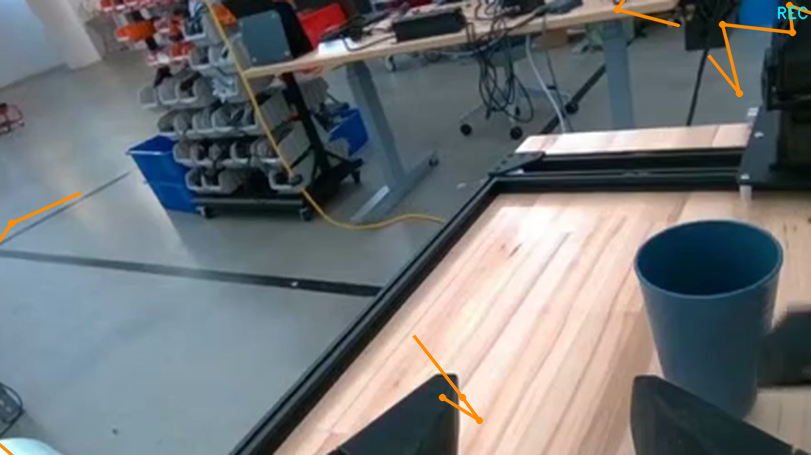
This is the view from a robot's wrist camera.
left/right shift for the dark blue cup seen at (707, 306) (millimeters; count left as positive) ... -112
